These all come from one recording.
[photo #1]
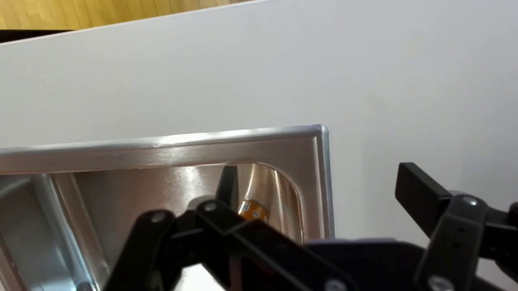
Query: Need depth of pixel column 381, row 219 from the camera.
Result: I'd estimate 288 mm.
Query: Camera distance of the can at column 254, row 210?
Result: Its depth is about 306 mm.
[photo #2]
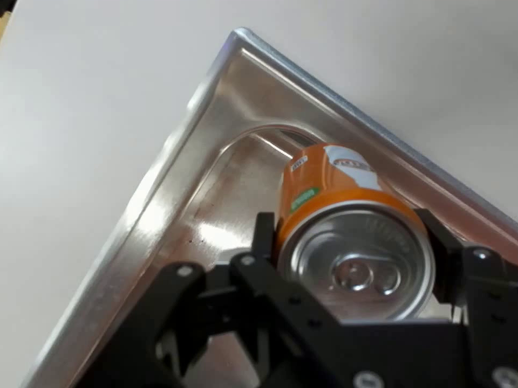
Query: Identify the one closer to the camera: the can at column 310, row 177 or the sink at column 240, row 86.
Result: That's the can.
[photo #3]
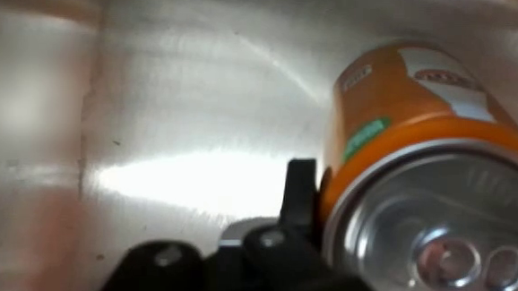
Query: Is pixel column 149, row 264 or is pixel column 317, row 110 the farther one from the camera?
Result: Pixel column 317, row 110 is the farther one.
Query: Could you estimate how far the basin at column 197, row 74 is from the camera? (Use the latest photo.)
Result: Depth: 214 mm.
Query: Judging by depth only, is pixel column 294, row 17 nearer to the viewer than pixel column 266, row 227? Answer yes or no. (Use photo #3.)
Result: No.
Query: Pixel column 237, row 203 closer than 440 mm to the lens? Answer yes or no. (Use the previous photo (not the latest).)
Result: Yes.
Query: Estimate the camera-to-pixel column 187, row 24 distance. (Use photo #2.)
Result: It's roughly 237 mm from the lens.
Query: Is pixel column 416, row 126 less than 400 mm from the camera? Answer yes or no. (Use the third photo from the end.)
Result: Yes.
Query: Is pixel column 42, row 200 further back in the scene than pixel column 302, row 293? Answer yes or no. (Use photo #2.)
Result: Yes.
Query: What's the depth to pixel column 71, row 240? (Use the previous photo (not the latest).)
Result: Around 291 mm.
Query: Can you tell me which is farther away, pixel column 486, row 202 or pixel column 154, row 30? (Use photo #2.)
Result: It's pixel column 486, row 202.
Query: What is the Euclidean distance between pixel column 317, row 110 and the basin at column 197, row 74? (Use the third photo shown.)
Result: I get 41 mm.
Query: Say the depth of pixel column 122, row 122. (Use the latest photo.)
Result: Maybe 222 mm.
